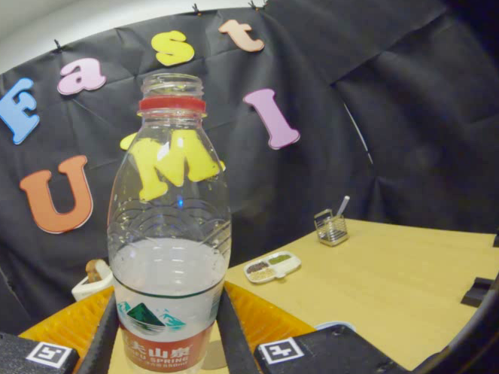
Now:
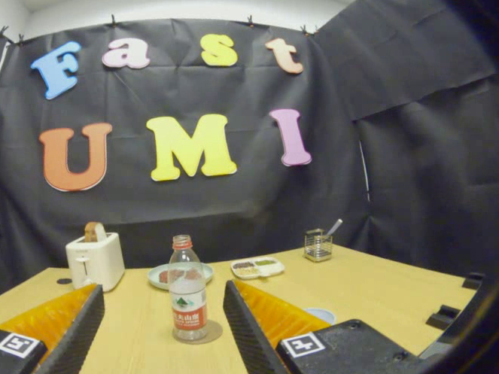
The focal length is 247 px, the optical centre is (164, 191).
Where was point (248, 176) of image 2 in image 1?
[239, 170]
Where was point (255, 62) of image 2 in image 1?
[214, 50]
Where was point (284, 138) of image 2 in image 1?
[265, 121]
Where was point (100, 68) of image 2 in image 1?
[58, 99]
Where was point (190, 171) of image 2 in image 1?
[178, 182]
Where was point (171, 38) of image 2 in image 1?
[121, 48]
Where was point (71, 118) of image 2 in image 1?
[45, 158]
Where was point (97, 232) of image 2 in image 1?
[99, 270]
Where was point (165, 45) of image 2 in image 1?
[117, 57]
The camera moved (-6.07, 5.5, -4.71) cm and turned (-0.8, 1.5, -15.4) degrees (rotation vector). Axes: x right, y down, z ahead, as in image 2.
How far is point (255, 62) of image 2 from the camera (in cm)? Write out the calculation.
Match in image 1: (214, 50)
Lens distortion: too large to triangulate
Estimated depth ≈ 104.6 cm
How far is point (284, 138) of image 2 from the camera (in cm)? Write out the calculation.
Match in image 1: (265, 121)
Lens distortion: too large to triangulate
Estimated depth ≈ 98.5 cm
